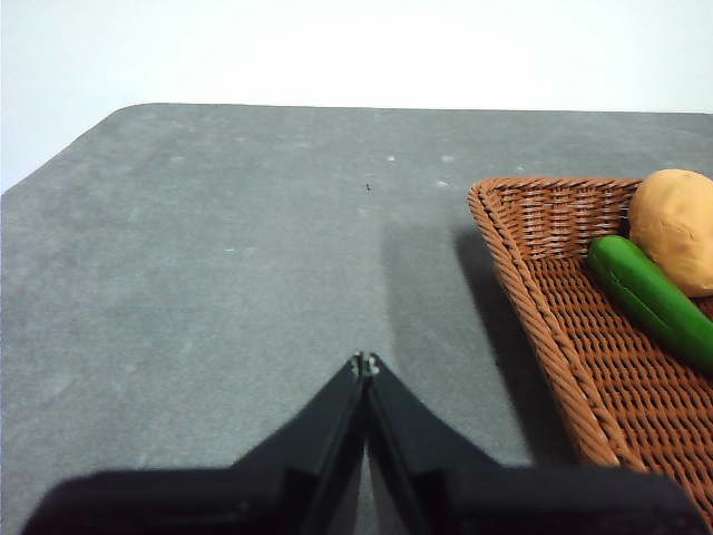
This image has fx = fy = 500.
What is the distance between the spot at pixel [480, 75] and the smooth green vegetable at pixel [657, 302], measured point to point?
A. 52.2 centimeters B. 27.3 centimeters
A.
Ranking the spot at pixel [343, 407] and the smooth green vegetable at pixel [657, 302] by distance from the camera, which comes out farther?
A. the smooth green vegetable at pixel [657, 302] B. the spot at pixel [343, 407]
A.
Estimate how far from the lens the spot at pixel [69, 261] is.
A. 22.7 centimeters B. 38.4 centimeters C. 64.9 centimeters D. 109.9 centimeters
B.
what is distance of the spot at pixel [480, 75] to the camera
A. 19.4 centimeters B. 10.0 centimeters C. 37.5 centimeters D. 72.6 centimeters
D.
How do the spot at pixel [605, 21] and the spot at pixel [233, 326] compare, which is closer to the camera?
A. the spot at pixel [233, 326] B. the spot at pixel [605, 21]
A.
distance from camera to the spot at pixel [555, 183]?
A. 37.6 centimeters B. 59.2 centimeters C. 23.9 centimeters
A.
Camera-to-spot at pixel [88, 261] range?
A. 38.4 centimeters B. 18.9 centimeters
A.
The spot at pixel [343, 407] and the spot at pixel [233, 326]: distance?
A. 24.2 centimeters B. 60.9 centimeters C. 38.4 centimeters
A.
